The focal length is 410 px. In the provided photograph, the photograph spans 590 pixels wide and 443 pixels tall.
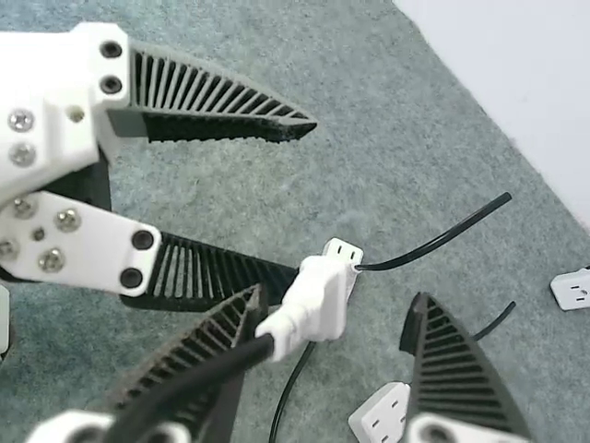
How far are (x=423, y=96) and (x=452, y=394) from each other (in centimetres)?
44.7

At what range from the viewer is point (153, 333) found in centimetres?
29.6

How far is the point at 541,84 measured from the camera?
0.43 m

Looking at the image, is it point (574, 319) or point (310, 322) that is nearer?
point (310, 322)

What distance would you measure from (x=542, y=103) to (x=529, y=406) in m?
0.30

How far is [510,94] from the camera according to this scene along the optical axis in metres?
0.47

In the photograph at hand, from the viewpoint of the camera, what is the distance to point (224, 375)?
0.09 metres

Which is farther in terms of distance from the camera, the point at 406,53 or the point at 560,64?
the point at 406,53

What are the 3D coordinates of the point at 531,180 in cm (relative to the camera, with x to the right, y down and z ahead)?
(25.7, -4.7, 47.1)

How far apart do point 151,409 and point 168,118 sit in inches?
3.26

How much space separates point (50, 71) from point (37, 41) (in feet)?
0.04

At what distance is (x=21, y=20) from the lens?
370 millimetres

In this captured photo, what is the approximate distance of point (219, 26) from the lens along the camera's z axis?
0.43 m

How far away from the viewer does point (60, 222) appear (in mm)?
105

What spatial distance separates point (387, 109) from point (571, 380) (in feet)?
1.04

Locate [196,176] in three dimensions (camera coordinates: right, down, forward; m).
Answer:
(-0.091, -0.039, 0.354)

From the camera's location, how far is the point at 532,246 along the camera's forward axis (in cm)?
43.1

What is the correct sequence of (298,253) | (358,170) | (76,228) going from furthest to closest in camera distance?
(358,170) → (298,253) → (76,228)

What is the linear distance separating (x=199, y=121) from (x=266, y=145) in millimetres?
261

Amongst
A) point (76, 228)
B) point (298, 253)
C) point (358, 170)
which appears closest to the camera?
point (76, 228)

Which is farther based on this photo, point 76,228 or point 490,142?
point 490,142

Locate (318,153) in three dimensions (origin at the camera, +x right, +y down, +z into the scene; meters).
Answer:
(0.014, -0.067, 0.401)

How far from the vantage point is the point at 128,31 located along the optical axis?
0.40 metres
